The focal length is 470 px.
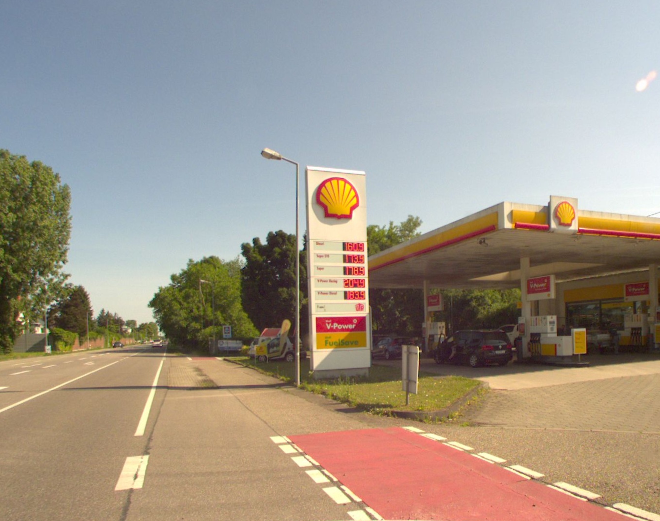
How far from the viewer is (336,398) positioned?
11.5 metres

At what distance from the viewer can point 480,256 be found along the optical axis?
811 inches

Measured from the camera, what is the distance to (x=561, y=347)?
18.5 metres

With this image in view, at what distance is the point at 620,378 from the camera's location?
13760 mm

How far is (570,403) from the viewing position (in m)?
10.2

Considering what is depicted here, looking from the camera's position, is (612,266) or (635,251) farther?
(612,266)

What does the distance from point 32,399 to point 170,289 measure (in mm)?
50337

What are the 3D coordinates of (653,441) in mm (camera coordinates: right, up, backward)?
(4820, -2617, -6342)

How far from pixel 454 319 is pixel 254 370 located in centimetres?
2661

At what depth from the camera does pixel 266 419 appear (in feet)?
29.7

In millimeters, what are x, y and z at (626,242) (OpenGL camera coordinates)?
(11626, 677, -17976)

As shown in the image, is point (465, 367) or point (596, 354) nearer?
point (465, 367)

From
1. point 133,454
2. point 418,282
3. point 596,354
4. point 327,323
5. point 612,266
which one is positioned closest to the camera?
point 133,454

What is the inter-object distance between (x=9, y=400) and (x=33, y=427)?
208 inches

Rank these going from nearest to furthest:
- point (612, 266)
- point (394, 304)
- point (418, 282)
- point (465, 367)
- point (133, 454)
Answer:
point (133, 454), point (465, 367), point (612, 266), point (418, 282), point (394, 304)

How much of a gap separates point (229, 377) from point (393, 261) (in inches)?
358

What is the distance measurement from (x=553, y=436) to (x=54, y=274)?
72.0 m

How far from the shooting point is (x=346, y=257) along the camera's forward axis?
16.2 m

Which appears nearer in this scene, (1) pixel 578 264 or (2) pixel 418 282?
(1) pixel 578 264

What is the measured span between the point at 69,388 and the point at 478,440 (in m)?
13.8

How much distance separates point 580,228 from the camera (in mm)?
16004

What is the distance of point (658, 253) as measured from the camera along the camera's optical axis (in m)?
20.7

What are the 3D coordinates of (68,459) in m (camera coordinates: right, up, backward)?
(-3.32, -2.53, -6.00)
